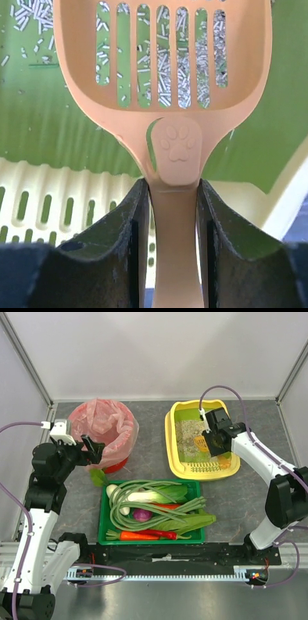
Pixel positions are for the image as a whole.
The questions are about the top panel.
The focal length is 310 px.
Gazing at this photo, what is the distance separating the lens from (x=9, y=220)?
17.0 cm

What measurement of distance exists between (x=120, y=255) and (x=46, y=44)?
0.626ft

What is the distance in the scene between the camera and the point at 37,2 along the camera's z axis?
0.675 feet

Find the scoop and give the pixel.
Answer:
[162, 46]

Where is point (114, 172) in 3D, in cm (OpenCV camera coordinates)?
(-3.2, 1.5, 25.9)

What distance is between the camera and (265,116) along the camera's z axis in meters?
0.223

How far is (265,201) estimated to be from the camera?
17.4 centimetres

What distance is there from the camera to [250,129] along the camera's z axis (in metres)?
0.238

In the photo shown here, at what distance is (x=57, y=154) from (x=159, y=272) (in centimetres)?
14.3

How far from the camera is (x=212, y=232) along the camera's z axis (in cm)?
8.8

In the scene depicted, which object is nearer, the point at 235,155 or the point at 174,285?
the point at 174,285

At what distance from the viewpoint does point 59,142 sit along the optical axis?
0.245 metres

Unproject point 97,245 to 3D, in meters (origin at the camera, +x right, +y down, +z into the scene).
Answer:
(-0.013, 0.022, 0.075)

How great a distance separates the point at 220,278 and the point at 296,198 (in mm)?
110

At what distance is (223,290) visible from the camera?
68 mm

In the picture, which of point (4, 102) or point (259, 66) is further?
point (4, 102)

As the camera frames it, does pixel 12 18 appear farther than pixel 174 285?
Yes

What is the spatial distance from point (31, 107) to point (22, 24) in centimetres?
5.7
